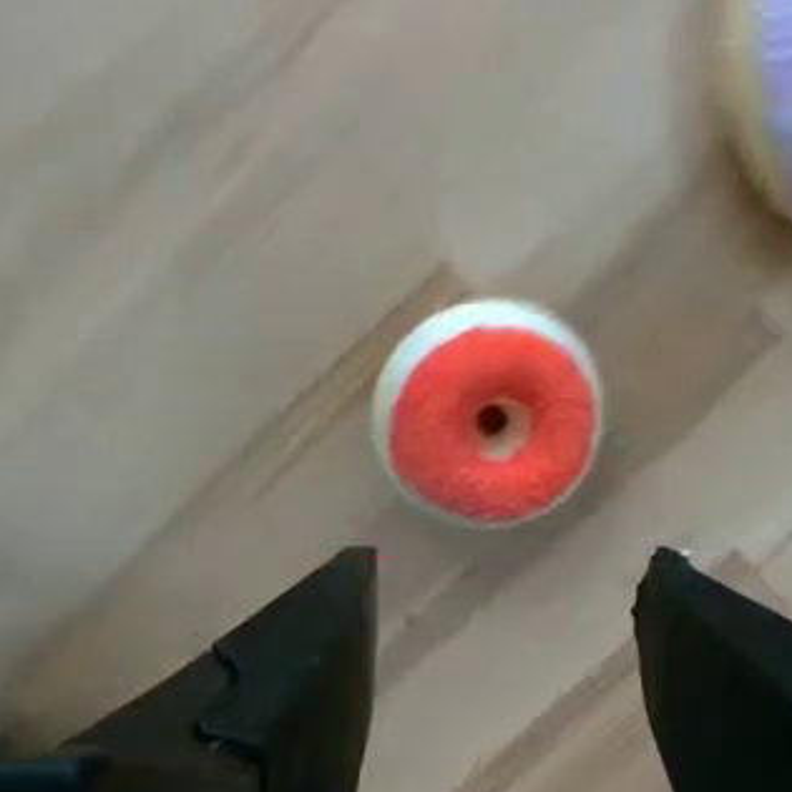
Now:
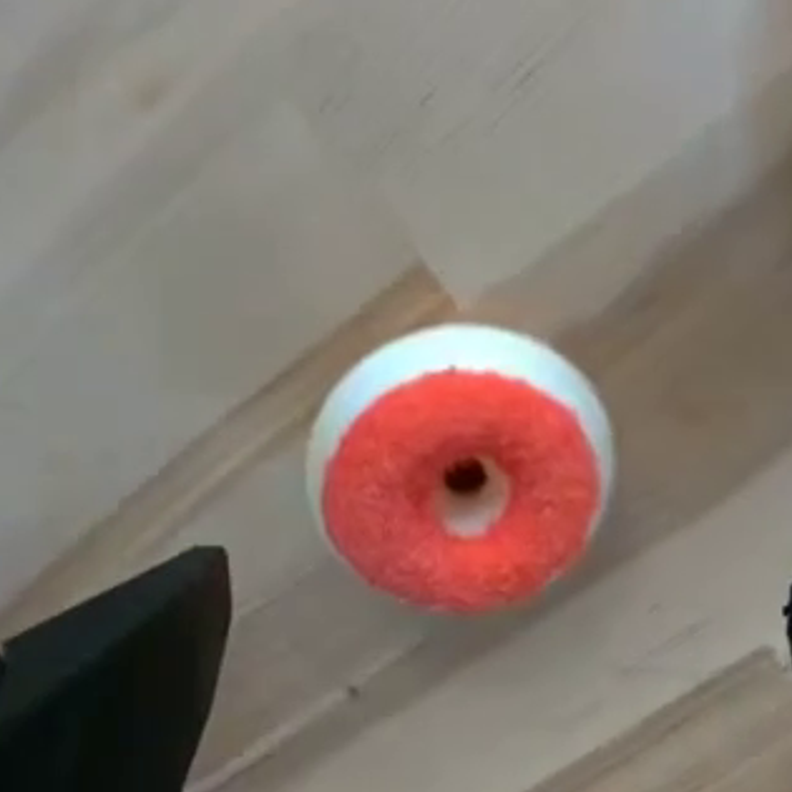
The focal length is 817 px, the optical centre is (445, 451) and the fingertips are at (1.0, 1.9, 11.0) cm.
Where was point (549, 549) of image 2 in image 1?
[564, 460]
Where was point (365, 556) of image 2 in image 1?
[425, 477]
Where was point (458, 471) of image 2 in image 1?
[487, 413]
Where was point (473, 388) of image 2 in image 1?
[496, 339]
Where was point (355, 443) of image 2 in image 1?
[413, 387]
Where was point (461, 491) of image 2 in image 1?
[489, 433]
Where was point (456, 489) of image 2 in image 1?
[486, 431]
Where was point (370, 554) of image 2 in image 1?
[429, 474]
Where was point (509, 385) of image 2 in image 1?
[522, 335]
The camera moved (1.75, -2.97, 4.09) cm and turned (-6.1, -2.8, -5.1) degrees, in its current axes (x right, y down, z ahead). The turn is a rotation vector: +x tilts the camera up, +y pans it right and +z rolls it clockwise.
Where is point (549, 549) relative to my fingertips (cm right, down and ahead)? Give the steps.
In image 1: (564, 460)
Lens distortion: small
Without the rotation = (564, 460) rotated by (6.1, 2.8, 5.1) degrees = (608, 385)
Parallax in y = 385 - 549 = -164 px
Pixels from centre = 385 - 451 = -66 px
Depth = (focal length * move down - pixels from centre * move ahead) / parallax = (817 * (-2.97) - (-66) * 4.09) / (-164) = (-2426.49 - (-269.94)) / (-164) = -2156.55 / (-164) = 13.1 cm
Right of the camera = (x - centre x) * depth / focal length = (549 - 445) * 13.1 / 817 = 1.7 cm
Down from the camera = (y - centre y) * depth / focal length = (549 - 451) * 13.1 / 817 = 1.6 cm
From the fingertips = (right, down, depth) - fingertips = (1.7, 1.6, 13.1) - (1.0, 1.9, 11.0) = (0.7, -0.3, 2.1) cm
Would closing now pinch that exact spot? no
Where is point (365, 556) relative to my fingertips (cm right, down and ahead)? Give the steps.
In image 1: (425, 477)
Lens distortion: small
Without the rotation = (425, 477) rotated by (6.1, 2.8, 5.1) degrees = (467, 390)
Parallax in y = 390 - 556 = -166 px
Pixels from centre = 390 - 451 = -61 px
Depth = (focal length * move down - pixels from centre * move ahead) / parallax = (817 * (-2.97) - (-61) * 4.09) / (-166) = (-2426.49 - (-249.49)) / (-166) = -2177 / (-166) = 13.1 cm
Right of the camera = (x - centre x) * depth / focal length = (365 - 445) * 13.1 / 817 = -1.3 cm
Down from the camera = (y - centre y) * depth / focal length = (556 - 451) * 13.1 / 817 = 1.7 cm
From the fingertips = (right, down, depth) - fingertips = (-1.3, 1.7, 13.1) - (1.0, 1.9, 11.0) = (-2.3, -0.2, 2.1) cm
Would closing now pinch that exact spot? no
